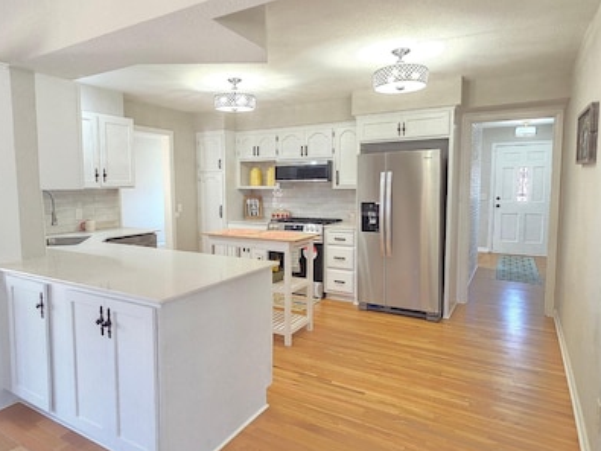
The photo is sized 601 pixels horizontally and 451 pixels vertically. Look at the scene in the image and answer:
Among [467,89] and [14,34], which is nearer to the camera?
[14,34]

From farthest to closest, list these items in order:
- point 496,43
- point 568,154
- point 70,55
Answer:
point 568,154
point 496,43
point 70,55

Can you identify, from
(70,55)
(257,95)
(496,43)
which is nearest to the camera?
(70,55)

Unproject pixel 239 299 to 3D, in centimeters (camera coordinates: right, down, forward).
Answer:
(-34, 40, 218)

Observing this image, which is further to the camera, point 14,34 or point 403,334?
point 403,334

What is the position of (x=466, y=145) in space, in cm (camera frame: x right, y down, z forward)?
(178, -87, 448)

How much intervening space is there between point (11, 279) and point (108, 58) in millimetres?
1423

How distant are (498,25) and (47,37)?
9.06 feet

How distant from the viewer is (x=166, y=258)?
2543mm

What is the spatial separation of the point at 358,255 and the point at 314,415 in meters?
2.25

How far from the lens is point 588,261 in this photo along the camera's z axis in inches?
93.1

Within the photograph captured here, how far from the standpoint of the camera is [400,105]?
4.23 m

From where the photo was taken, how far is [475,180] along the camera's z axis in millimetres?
5571

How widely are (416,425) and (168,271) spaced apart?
1.66 m

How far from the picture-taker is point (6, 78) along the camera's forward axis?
7.46ft

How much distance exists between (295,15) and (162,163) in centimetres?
359

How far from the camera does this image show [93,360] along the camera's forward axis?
1.91 m

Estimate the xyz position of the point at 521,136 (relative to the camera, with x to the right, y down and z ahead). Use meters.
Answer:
(3.91, -1.60, 7.47)

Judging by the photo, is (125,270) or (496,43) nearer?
(125,270)

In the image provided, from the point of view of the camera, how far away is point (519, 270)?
649 centimetres

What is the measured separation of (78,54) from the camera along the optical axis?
214 centimetres

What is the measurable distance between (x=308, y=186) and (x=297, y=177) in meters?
0.39

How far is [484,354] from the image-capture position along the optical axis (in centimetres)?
337
